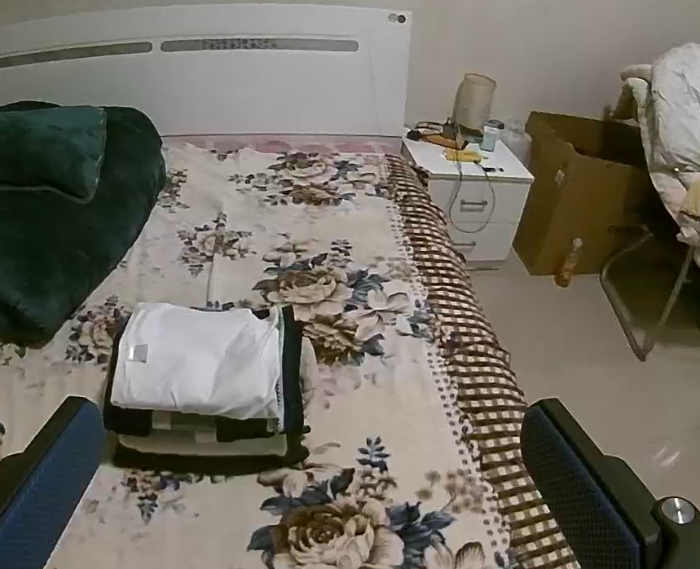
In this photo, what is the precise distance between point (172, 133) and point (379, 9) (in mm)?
885

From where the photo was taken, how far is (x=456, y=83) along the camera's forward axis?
74.21 inches

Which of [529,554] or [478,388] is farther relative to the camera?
[478,388]

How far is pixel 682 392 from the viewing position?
5.497ft

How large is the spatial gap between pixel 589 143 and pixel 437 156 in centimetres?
89.2

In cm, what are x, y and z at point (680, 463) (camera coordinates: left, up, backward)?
(-118.7, -64.6, -142.9)

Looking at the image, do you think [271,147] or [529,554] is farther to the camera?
[271,147]

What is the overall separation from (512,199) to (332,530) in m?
1.46

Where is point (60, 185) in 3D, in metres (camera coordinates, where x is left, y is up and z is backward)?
(0.697, 0.235, -1.057)

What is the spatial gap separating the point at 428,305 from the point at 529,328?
3.005ft

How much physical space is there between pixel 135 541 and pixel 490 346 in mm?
788

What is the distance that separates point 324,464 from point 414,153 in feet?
4.30

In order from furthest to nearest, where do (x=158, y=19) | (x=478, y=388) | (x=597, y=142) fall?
(x=597, y=142), (x=158, y=19), (x=478, y=388)

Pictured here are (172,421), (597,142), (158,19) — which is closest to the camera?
(172,421)

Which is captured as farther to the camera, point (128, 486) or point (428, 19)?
point (428, 19)

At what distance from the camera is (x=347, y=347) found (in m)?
1.00

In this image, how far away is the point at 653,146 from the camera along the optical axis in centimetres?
152.3

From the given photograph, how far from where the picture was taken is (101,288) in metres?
1.03

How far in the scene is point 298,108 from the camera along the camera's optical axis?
175.3cm

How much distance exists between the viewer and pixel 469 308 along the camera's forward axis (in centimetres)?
115.3

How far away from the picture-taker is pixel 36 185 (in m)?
1.03

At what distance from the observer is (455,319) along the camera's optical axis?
3.631ft

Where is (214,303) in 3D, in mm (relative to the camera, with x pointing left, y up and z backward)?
(292, -43, -1065)
